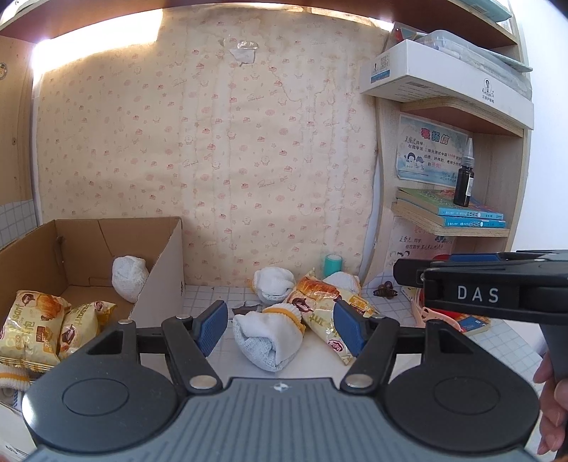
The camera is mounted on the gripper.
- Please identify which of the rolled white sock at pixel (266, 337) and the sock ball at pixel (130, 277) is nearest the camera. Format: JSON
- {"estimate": "rolled white sock"}
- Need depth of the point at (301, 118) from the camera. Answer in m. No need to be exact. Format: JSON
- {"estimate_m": 0.33}
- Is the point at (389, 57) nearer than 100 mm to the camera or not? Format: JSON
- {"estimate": false}
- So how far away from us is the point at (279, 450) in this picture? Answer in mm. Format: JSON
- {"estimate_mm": 38}
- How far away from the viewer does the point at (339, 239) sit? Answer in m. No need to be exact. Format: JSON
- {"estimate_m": 0.40}
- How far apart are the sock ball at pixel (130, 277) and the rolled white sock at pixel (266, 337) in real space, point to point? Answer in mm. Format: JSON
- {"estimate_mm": 199}
